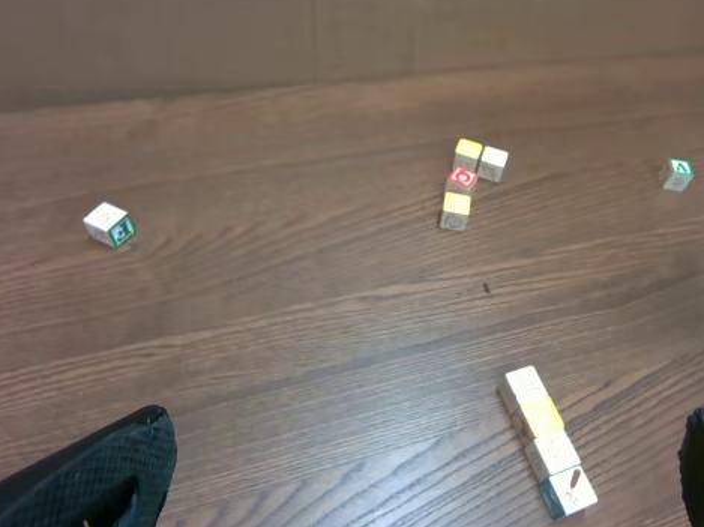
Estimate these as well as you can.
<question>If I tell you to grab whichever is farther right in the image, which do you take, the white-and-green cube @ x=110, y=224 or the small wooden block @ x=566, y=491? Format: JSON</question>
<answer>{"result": "the small wooden block"}</answer>
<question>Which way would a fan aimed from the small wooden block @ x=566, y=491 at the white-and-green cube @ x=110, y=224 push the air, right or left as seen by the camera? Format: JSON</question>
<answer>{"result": "left"}</answer>
